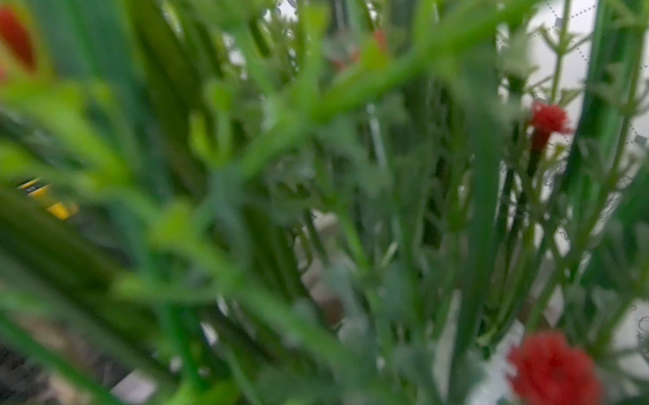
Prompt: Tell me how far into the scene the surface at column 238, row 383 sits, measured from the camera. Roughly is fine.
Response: 90 mm

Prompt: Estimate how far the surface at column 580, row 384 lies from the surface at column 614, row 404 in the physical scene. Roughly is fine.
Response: 7 mm

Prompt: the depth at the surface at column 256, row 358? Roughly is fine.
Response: 93 mm

